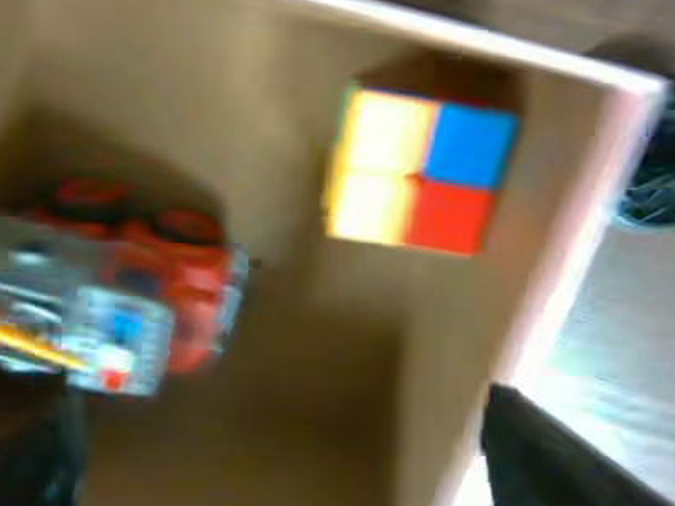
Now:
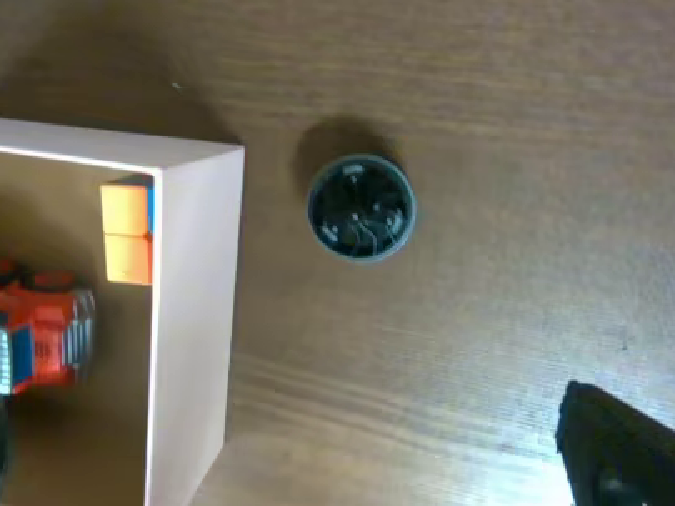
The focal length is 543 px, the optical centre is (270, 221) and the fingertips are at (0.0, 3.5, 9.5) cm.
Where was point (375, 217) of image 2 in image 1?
out of view
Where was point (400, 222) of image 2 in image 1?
out of view
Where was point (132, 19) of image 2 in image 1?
out of view
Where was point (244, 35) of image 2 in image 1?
out of view
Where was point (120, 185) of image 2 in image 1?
[396, 95]
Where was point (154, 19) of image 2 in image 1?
out of view
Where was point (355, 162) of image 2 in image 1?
out of view
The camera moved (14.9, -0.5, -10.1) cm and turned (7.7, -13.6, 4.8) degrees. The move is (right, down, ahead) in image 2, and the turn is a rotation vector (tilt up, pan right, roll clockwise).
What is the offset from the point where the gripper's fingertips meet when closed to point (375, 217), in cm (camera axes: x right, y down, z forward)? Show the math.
Match in image 1: out of view, so can't triangulate
Depth ~ 25.9 cm
Right of the camera = (x - centre x) * depth / focal length = (375 - 270) * 25.9 / 543 = 5.0 cm
Down from the camera = (y - centre y) * depth / focal length = (217 - 221) * 25.9 / 543 = -0.2 cm
From the fingertips = (right, down, depth) - fingertips = (5.0, -0.2, 25.9) - (0.0, 3.5, 9.5) = (5.0, -3.7, 16.4) cm
Between the fingers? no
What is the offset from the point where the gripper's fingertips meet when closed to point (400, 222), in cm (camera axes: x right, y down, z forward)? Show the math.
Match in image 1: out of view, so can't triangulate
Depth ~ 25.8 cm
Right of the camera = (x - centre x) * depth / focal length = (400 - 270) * 25.8 / 543 = 6.2 cm
Down from the camera = (y - centre y) * depth / focal length = (222 - 221) * 25.8 / 543 = 0.0 cm
From the fingertips = (right, down, depth) - fingertips = (6.2, 0.0, 25.8) - (0.0, 3.5, 9.5) = (6.2, -3.5, 16.3) cm
Between the fingers? no
